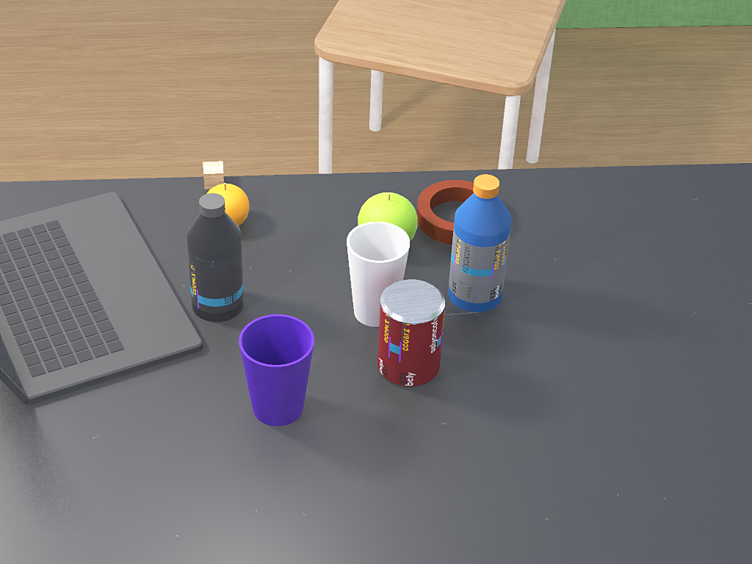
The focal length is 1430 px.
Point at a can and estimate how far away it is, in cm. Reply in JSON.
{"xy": [410, 333], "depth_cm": 161.5}
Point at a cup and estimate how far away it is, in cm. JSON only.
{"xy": [277, 382], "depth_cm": 156.5}
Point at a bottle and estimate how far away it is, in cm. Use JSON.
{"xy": [215, 262], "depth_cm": 168.6}
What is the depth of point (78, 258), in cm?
181.2
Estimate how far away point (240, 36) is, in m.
3.674
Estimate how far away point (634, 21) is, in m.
3.749
